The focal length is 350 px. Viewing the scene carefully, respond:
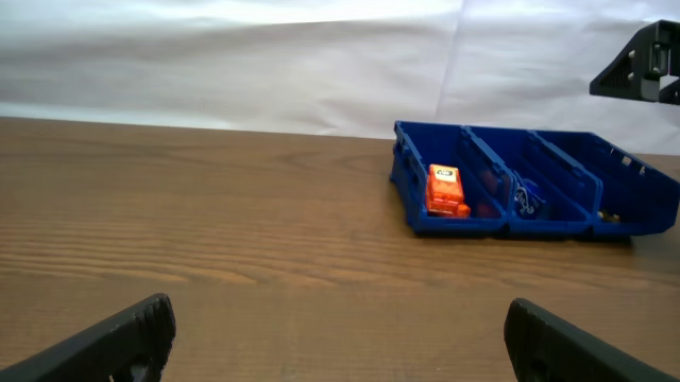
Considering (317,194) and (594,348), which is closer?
(594,348)

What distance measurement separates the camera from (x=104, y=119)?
59.0cm

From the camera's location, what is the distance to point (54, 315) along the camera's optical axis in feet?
0.900

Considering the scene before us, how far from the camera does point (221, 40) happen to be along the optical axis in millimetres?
531

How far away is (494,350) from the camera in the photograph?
0.914 feet

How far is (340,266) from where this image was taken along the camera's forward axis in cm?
34.5

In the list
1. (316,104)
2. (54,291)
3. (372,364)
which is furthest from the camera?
(316,104)

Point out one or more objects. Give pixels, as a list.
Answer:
- tray (426, 212)

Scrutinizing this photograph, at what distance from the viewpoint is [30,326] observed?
265mm

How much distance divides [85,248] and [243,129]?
12.99 inches

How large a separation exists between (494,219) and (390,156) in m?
0.230

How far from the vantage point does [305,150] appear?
564 millimetres

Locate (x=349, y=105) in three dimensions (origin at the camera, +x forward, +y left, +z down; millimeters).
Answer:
(590, -28, -148)

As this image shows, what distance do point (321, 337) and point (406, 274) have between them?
0.112 metres

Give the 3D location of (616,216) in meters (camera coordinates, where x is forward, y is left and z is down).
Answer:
(0.439, -0.366, 0.032)

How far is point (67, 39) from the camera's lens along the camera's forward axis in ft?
1.719

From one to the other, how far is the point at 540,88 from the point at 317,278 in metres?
0.518

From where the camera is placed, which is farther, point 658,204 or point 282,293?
point 658,204
